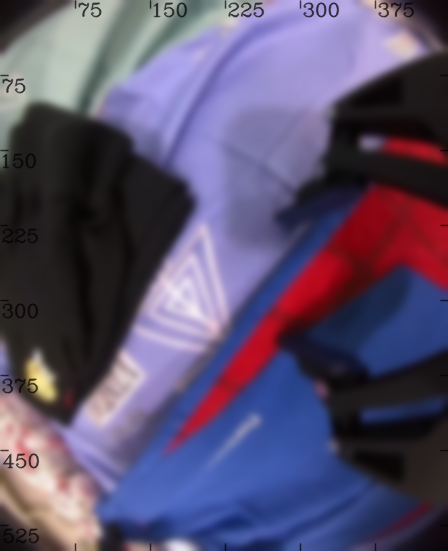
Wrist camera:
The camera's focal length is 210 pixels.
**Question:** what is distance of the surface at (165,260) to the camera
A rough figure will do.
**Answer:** ~15 cm

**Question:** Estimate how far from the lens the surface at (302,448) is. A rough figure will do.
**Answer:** ~11 cm

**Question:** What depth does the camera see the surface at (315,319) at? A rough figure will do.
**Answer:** ~11 cm

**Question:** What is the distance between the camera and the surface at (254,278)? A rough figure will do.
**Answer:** ~13 cm

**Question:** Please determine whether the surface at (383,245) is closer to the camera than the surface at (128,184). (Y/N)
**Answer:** Y

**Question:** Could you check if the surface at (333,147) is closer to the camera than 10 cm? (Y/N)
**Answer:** Y

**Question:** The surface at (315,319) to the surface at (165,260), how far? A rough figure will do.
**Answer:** ~11 cm

